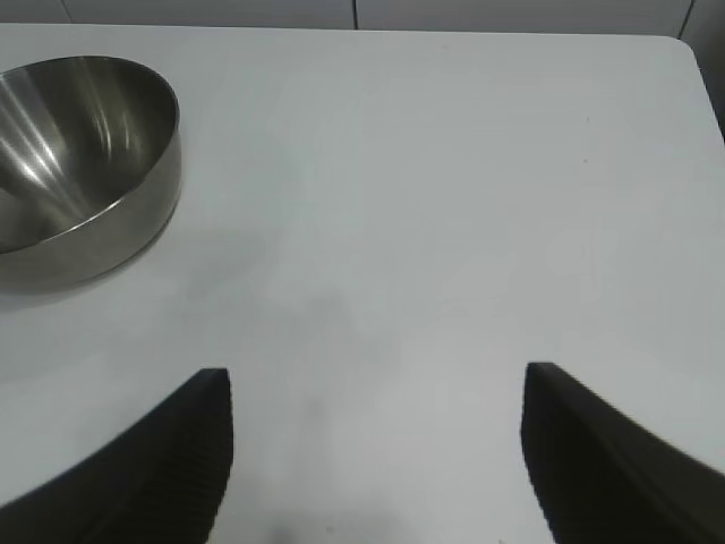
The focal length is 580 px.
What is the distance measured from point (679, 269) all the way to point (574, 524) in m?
0.311

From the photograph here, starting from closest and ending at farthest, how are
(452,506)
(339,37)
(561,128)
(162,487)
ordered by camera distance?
(162,487), (452,506), (561,128), (339,37)

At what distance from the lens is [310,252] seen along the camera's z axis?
1.232 feet

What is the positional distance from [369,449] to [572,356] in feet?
0.406

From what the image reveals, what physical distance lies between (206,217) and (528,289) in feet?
0.714

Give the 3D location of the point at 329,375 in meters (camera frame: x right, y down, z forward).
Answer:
(-0.020, 0.063, 0.315)

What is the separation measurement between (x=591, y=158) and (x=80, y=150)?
37.5cm

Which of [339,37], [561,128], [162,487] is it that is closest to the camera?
[162,487]

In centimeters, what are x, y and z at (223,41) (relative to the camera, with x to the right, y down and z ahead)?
(-13.7, -20.9, 56.1)

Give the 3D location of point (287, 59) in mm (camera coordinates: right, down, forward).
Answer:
(-73, -185, 539)

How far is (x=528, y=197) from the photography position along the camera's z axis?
408 mm

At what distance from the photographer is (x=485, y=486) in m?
0.275

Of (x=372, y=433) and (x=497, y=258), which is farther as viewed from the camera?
(x=497, y=258)

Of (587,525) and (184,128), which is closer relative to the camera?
(587,525)

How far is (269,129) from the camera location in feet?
1.528

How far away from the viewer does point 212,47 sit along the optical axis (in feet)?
1.819

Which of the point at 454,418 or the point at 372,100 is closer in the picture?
the point at 454,418

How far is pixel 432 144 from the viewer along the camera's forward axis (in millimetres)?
450

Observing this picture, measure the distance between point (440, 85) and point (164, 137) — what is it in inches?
9.43

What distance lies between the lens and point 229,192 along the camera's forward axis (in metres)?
0.416

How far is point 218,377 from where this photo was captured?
0.366 feet

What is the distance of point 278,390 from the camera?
0.309 meters

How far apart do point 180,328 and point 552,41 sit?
433mm
